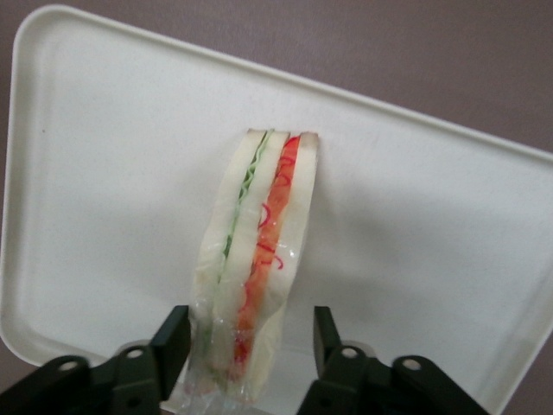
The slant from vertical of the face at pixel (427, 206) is 90°.
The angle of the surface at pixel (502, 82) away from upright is 90°.
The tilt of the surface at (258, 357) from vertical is 60°.
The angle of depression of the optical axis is 75°.
